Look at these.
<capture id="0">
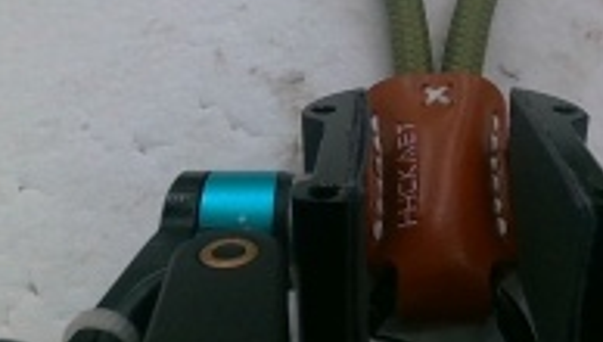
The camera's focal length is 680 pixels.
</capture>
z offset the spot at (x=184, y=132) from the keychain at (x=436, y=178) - 0.03 meters
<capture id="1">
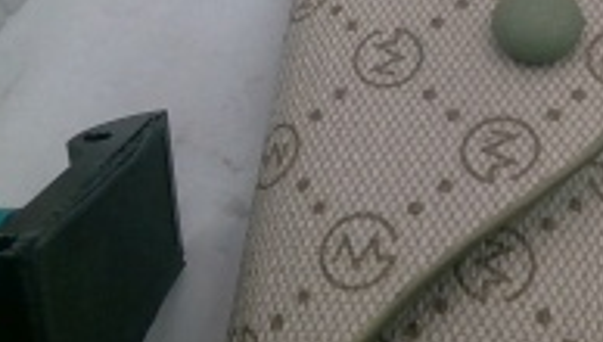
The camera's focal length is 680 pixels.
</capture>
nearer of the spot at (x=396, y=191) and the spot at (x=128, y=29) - the spot at (x=396, y=191)
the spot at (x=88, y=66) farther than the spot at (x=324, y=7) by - 0.03 meters
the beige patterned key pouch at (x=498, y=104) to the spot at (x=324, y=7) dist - 0.03 meters
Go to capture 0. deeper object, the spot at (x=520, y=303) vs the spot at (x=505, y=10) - the spot at (x=505, y=10)
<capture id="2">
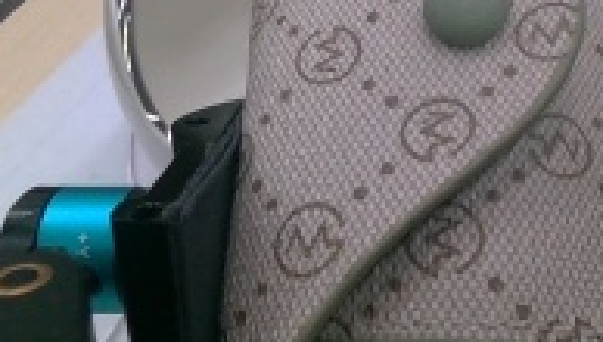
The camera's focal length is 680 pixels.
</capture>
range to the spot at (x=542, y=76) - 0.07 meters
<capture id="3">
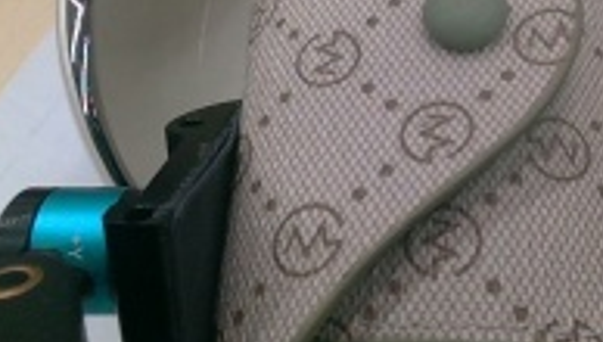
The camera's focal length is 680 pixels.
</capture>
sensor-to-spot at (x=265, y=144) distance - 0.08 meters
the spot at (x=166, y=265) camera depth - 0.07 meters
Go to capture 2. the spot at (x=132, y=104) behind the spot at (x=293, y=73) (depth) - 0.09 meters
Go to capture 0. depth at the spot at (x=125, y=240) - 0.11 meters
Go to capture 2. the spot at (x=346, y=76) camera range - 0.08 meters
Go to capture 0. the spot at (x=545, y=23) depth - 0.13 meters
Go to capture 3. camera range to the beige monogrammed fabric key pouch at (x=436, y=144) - 0.07 meters
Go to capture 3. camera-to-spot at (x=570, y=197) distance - 0.07 meters
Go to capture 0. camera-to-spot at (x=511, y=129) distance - 0.09 meters
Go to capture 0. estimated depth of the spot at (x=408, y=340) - 0.09 meters
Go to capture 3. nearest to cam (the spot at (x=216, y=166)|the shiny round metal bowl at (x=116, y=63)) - the spot at (x=216, y=166)
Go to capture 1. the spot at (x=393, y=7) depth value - 0.08 meters
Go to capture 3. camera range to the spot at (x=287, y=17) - 0.08 meters
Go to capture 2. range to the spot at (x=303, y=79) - 0.08 meters
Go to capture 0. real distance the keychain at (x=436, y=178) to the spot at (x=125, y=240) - 0.05 meters
